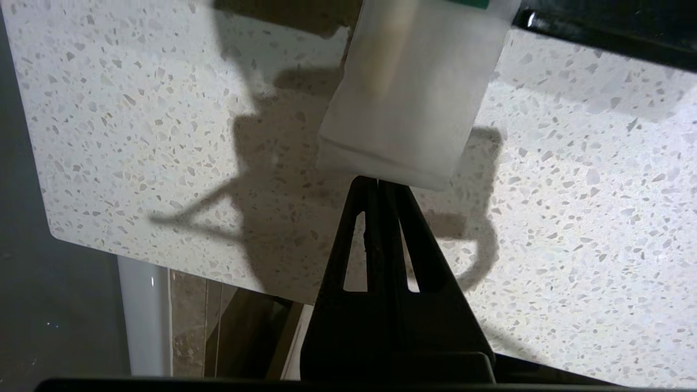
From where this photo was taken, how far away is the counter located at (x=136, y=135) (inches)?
About 6.6 in.
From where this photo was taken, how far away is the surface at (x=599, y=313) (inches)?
About 7.2 in.
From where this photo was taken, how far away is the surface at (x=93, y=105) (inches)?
About 6.4 in.
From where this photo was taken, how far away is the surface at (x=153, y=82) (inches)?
About 6.1 in.
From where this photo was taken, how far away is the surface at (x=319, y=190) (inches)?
About 6.6 in.
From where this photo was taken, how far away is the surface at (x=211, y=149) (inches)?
About 6.5 in.
